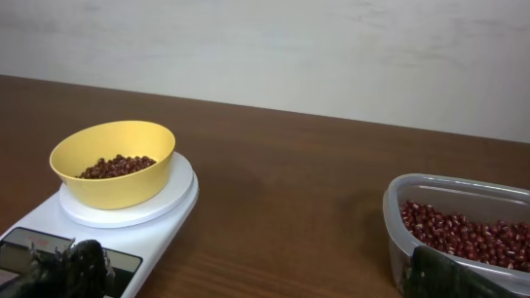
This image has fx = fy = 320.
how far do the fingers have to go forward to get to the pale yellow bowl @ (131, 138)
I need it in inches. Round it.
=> ~11 inches
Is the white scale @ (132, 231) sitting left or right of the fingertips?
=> Left
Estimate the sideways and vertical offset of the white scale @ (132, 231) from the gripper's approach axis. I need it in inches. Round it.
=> 5 inches to the left; 5 inches down
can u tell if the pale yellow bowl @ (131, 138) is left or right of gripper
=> Left
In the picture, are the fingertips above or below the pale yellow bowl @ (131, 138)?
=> Below
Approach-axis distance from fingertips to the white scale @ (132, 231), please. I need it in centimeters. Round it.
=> ~17 centimeters
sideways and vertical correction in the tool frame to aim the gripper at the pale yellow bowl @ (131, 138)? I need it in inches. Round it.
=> 6 inches to the left; 3 inches down
